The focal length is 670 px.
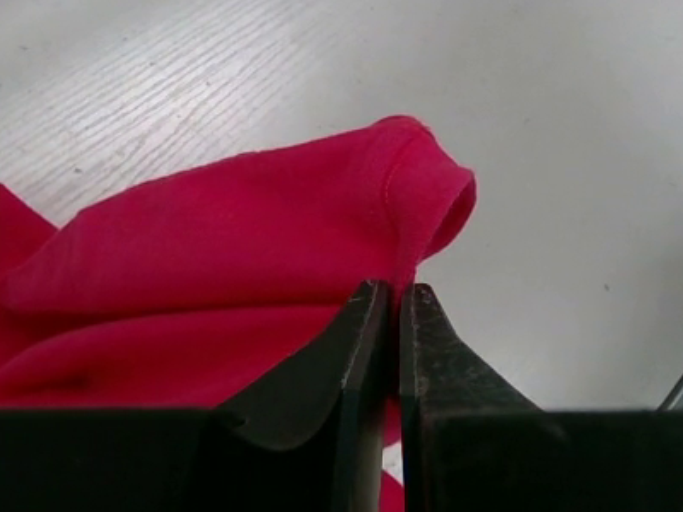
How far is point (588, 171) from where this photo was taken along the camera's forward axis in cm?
39.5

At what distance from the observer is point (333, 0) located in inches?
14.55

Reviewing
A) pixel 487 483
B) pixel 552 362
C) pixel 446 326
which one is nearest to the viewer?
pixel 487 483

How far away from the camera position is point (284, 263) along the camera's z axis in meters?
0.197

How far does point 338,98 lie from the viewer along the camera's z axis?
0.362 m

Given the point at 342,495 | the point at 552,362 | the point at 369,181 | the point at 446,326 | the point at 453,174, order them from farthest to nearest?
1. the point at 552,362
2. the point at 369,181
3. the point at 453,174
4. the point at 446,326
5. the point at 342,495

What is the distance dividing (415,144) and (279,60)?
0.203m

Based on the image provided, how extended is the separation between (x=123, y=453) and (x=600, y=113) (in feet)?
1.379

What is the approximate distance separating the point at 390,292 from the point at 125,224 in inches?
5.70

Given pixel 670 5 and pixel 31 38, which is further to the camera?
pixel 670 5

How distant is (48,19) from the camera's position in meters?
0.331

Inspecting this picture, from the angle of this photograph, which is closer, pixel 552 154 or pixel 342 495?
pixel 342 495

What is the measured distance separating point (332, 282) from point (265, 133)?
7.19 inches

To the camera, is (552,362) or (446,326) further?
(552,362)

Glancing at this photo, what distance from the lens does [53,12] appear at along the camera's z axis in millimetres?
332

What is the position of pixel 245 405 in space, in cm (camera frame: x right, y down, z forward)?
(-1.1, 1.8, 8.3)

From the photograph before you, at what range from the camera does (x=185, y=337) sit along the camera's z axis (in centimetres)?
23.6

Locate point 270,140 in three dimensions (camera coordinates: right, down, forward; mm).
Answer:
(-36, -60, 349)

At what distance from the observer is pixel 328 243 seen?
18.8cm

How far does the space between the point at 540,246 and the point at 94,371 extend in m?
0.241

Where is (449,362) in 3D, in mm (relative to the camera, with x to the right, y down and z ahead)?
(15, 15, 94)

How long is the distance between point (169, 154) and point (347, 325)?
0.806ft

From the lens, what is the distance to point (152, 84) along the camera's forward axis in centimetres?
33.9
